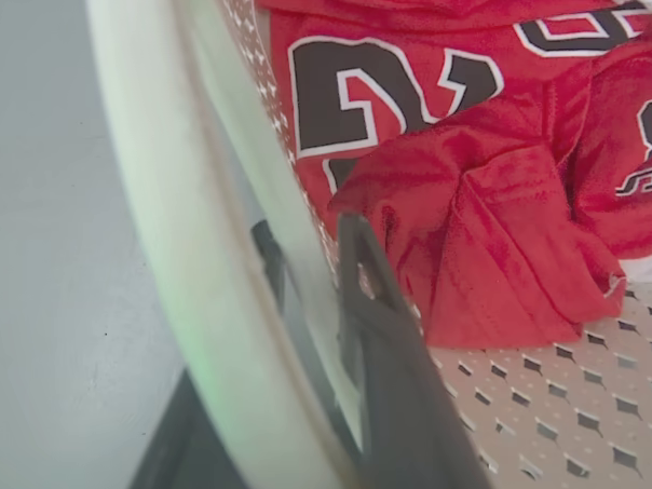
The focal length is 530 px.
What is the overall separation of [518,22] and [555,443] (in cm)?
15.2

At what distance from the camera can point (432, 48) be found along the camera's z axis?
0.204 metres

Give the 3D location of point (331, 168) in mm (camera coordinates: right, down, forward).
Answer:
(3, -31, 217)

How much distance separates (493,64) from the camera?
0.204 m

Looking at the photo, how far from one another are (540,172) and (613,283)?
52 millimetres

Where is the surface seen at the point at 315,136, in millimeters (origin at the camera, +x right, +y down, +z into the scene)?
(-4, -44, 213)

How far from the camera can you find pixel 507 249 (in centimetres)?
21.6

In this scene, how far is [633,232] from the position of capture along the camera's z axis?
0.211m

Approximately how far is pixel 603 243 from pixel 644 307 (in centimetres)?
2.9

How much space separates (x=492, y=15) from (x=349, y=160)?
0.259 feet

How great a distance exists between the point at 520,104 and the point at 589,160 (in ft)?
0.118

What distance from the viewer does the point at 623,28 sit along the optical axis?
0.194m

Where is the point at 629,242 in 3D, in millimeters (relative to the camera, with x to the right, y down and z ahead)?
(123, -1, 214)

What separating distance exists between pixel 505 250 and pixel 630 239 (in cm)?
5.0

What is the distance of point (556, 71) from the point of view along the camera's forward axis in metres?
0.204

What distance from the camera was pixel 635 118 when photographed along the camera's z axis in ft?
0.651

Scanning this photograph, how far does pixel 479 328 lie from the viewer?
222 millimetres

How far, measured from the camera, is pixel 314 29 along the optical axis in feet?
0.680
